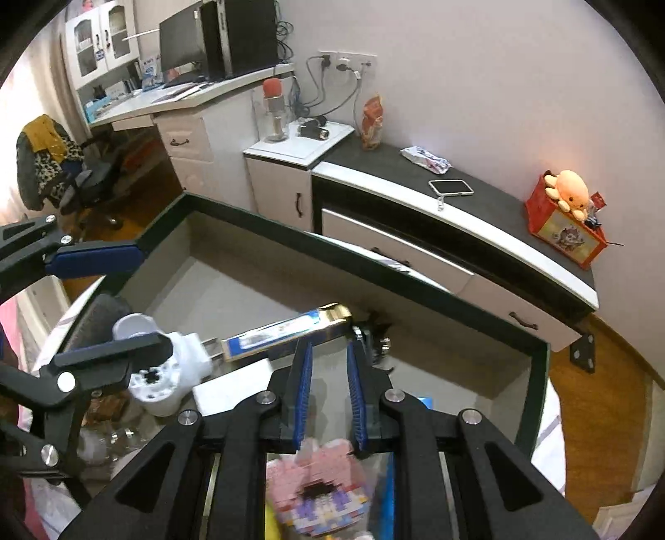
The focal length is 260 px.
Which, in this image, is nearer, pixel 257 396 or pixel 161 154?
pixel 257 396

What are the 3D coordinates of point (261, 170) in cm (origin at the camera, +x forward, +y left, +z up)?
(90.2, 25.6, 44.2)

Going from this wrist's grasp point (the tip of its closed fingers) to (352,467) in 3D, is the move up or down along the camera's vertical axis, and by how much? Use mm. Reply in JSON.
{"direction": "down", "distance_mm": 54}

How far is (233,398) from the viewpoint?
124mm

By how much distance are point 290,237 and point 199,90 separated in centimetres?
86.0

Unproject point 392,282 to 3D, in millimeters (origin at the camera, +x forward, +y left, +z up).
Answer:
(140, -36, 1)

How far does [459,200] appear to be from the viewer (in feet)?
2.45

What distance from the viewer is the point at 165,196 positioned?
4.693ft

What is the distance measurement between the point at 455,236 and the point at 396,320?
2.245 feet

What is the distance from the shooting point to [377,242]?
0.89m

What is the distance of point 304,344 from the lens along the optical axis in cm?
11.5

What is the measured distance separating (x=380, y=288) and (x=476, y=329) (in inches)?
2.47

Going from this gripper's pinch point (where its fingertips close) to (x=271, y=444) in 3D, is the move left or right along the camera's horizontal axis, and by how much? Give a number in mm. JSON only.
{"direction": "left", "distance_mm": 18}

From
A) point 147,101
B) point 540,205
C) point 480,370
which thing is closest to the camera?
point 480,370

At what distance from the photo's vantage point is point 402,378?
0.15 m

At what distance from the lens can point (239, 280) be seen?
19.3 centimetres

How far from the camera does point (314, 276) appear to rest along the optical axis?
166 mm

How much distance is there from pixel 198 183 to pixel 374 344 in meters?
1.02

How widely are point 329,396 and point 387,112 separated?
105.5 cm

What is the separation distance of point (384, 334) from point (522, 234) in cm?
84.1

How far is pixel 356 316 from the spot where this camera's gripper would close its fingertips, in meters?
0.05

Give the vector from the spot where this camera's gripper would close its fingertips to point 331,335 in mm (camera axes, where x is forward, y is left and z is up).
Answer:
(33, -2, 4)

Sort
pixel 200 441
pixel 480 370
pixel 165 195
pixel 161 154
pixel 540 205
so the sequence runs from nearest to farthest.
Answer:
1. pixel 200 441
2. pixel 480 370
3. pixel 540 205
4. pixel 165 195
5. pixel 161 154

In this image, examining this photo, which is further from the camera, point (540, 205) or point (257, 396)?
point (540, 205)

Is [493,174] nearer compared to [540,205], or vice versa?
[540,205]

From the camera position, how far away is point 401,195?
746mm

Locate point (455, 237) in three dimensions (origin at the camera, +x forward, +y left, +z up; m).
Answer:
(0.719, -0.397, 0.146)
